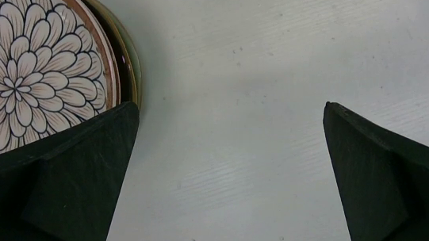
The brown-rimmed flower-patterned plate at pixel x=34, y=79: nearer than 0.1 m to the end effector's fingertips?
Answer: no
